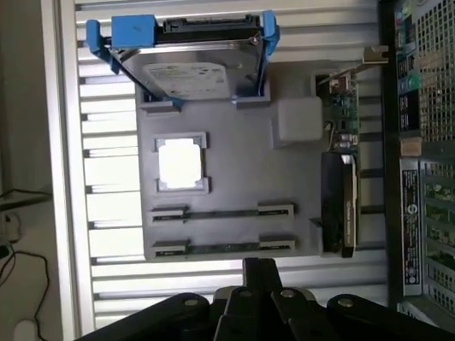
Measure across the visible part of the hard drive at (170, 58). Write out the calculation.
Actual size ≈ 11.1 cm
Opposite edges: (105, 60), (270, 55)
Size in pixels = √((270 - 105)² + (60 - 55)²) = 165 px
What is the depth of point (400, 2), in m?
0.327
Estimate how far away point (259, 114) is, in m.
0.357
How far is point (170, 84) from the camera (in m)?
0.285
